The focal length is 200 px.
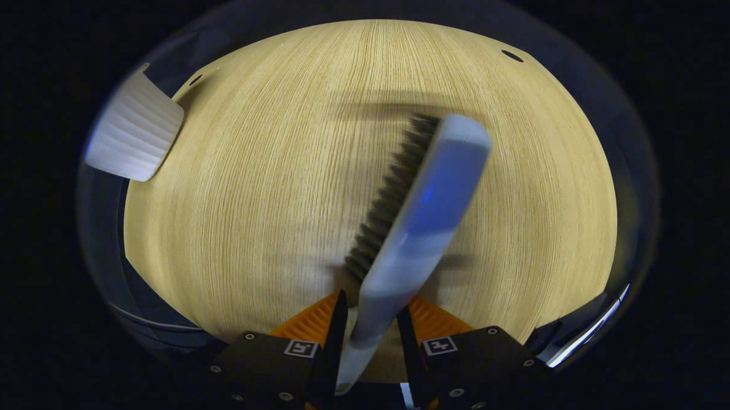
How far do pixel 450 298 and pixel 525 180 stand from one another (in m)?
0.151

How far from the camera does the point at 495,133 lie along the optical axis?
0.164m

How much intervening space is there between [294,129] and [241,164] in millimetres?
77

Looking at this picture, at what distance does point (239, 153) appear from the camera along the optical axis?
19.1cm

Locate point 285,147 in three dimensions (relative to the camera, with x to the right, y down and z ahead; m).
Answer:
(-0.082, -0.068, 0.184)

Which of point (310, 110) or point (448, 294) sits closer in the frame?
point (448, 294)

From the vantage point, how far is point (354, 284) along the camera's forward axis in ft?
0.488

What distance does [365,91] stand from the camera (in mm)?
191

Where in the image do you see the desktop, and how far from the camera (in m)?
(247, 197), 0.176 m

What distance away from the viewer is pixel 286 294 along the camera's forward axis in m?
0.152

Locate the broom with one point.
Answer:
[418,228]

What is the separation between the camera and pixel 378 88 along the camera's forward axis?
19.0 centimetres

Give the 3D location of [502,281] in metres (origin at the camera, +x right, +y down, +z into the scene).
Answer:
(0.126, 0.079, 0.132)

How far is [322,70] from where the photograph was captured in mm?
211

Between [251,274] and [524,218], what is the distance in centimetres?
27.6

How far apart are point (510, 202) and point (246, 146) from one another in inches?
11.53

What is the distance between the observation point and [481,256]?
0.141 meters

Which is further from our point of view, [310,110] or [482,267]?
[310,110]
